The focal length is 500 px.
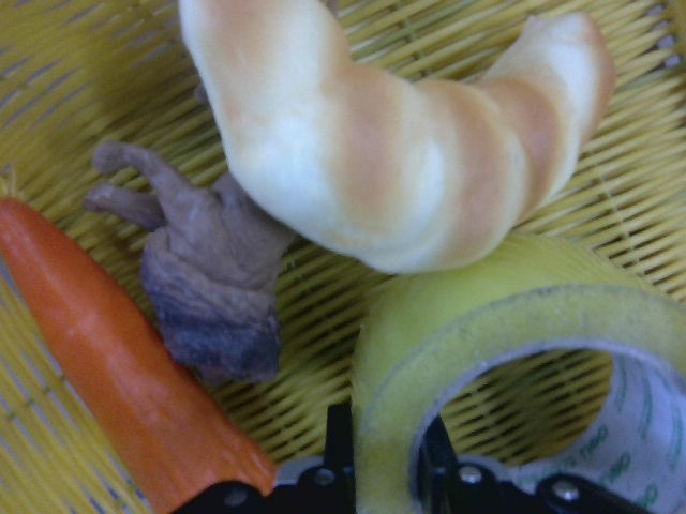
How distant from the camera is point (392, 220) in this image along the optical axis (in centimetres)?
11.6

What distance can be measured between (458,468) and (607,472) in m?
0.08

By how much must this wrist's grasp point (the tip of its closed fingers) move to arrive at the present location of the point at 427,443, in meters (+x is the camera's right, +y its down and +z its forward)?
(0.010, -0.008, -0.028)

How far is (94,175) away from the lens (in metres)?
0.16

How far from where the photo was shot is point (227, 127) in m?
0.11

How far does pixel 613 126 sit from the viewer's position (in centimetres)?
17.0

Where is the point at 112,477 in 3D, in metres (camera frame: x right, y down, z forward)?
(-0.077, 0.072, 0.163)

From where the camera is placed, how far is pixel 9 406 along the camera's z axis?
0.477ft

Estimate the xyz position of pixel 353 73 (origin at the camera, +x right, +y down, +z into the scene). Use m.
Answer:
(0.002, -0.041, 0.110)

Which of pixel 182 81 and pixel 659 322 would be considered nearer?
pixel 659 322

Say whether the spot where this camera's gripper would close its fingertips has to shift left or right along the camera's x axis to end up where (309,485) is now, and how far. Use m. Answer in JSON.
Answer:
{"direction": "left", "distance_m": 0.020}

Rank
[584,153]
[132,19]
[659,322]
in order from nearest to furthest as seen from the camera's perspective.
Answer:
[659,322] → [132,19] → [584,153]

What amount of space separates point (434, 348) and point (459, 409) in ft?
0.27

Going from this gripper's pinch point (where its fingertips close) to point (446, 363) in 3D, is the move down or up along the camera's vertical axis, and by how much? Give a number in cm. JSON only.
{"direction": "up", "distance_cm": 3.1}

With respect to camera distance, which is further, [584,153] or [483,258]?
[584,153]

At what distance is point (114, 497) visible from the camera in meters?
0.16

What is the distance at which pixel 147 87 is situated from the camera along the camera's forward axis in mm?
158

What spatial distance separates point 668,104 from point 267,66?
142 mm

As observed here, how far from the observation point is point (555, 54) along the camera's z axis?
0.454ft

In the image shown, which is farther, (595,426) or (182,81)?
(595,426)

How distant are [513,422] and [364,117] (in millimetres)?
142

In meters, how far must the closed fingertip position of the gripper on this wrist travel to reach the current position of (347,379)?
0.03

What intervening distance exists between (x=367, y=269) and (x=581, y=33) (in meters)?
0.10

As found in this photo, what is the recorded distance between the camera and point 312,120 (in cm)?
10.7

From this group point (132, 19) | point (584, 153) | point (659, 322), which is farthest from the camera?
point (584, 153)

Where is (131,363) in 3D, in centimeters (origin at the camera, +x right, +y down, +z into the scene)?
(-6.7, 3.3, 15.5)

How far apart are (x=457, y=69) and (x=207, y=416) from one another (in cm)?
13.9
